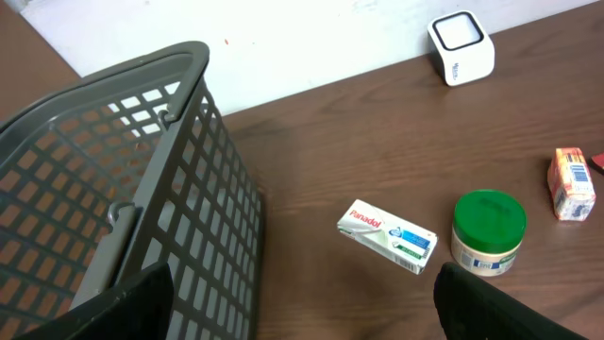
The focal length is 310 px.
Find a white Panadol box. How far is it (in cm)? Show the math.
Location: (391, 235)
Endpoints: (345, 213), (430, 256)
Size in the image = sqrt((430 - 345)^2 + (256 - 213)^2) = 95 px
Actual size ≈ 12.1 cm
Depth = focal length * actual size / size in the image = 310 * 12.1 / 95 = 39.5 cm
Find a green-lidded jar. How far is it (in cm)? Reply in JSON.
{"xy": [489, 220], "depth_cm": 30.8}
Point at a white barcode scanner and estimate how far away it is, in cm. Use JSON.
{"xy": [462, 48], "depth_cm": 53.9}
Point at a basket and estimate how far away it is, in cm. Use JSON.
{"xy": [128, 182], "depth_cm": 48.1}
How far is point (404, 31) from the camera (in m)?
0.638
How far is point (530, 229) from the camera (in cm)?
37.1
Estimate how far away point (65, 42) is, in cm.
62.5
